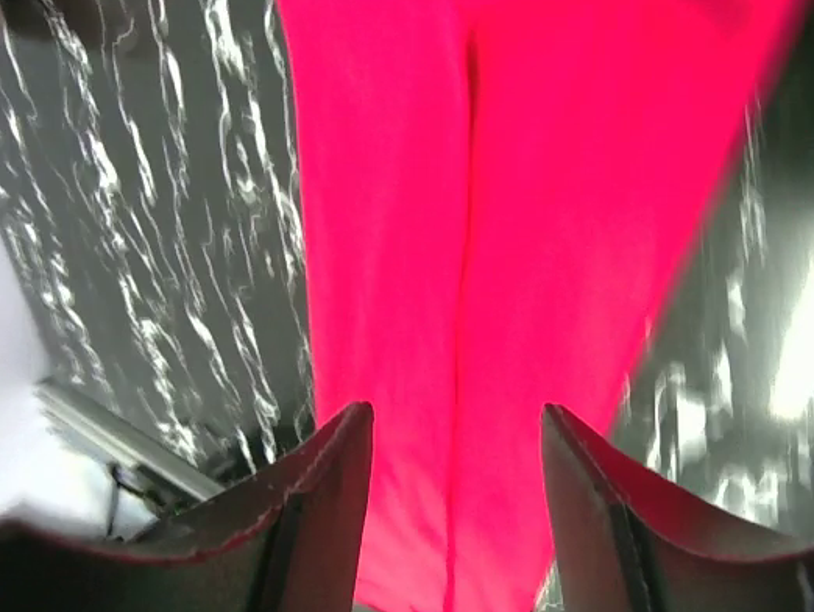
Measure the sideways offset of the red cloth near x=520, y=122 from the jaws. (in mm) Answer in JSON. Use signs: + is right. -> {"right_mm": 26}
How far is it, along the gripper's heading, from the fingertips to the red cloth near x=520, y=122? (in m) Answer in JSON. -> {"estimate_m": 0.14}
